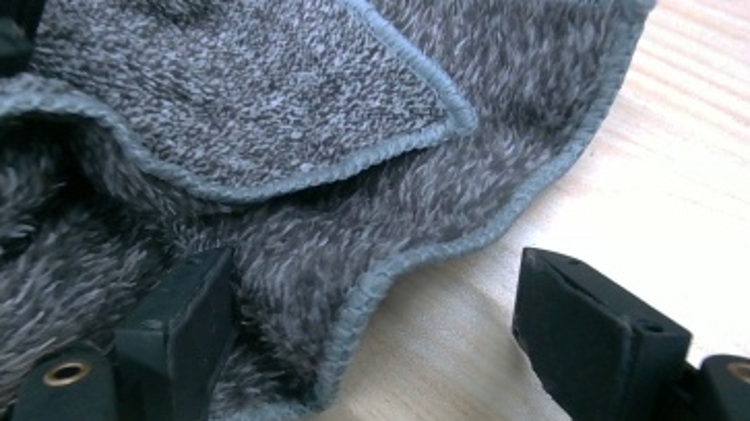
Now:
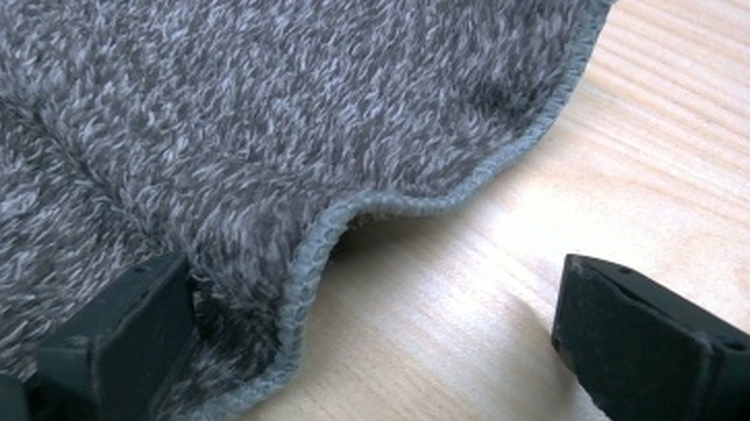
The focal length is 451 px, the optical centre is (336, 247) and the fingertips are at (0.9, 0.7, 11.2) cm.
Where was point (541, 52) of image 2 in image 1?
[574, 67]
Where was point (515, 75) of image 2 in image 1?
[548, 93]
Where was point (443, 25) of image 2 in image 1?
[471, 38]
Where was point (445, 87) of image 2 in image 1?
[477, 106]
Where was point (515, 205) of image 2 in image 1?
[550, 223]
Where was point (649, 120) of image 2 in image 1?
[684, 126]
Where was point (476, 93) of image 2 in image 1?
[509, 112]
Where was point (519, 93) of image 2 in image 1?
[554, 111]
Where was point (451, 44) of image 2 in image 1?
[481, 58]
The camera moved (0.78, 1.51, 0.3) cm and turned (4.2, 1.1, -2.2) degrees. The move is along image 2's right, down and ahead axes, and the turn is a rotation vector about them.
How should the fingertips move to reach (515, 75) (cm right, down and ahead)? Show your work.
Same point in image 1: (548, 93)
Lens distortion: small
Without the rotation = (548, 93) rotated by (-4.2, -1.1, 2.2) degrees = (538, 138)
Shift in y = 138 - 75 = 63 px
Pixels from centre = 138 - 247 = -109 px
Depth = (focal length × move down - pixels from centre × move ahead) / shift = (451 × 1.51 - (-109) × 0.3) / 63 = (681.01 - (-32.7)) / 63 = 713.71 / 63 = 11.3 cm
Right of the camera = (x - centre x) × depth / focal length = (515 - 336) × 11.3 / 451 = 4.5 cm
Down from the camera = (y - centre y) × depth / focal length = (75 - 247) × 11.3 / 451 = -4.3 cm
From the fingertips = (right, down, depth) - fingertips = (4.5, -4.3, 11.3) - (0.9, 0.7, 11.2) = (3.6, -5.0, 0.1) cm
Between the fingers? no
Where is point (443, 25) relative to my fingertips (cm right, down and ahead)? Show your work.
Same point in image 1: (471, 38)
Lens distortion: small
Without the rotation = (471, 38) rotated by (-4.2, -1.1, 2.2) degrees = (465, 83)
Shift in y = 83 - 25 = 58 px
Pixels from centre = 83 - 247 = -164 px
Depth = (focal length × move down - pixels from centre × move ahead) / shift = (451 × 1.51 - (-164) × 0.3) / 58 = (681.01 - (-49.2)) / 58 = 730.21 / 58 = 12.6 cm
Right of the camera = (x - centre x) × depth / focal length = (443 - 336) × 12.6 / 451 = 3.0 cm
Down from the camera = (y - centre y) × depth / focal length = (25 - 247) × 12.6 / 451 = -6.2 cm
From the fingertips = (right, down, depth) - fingertips = (3.0, -6.2, 12.6) - (0.9, 0.7, 11.2) = (2.1, -6.9, 1.4) cm
Between the fingers? no
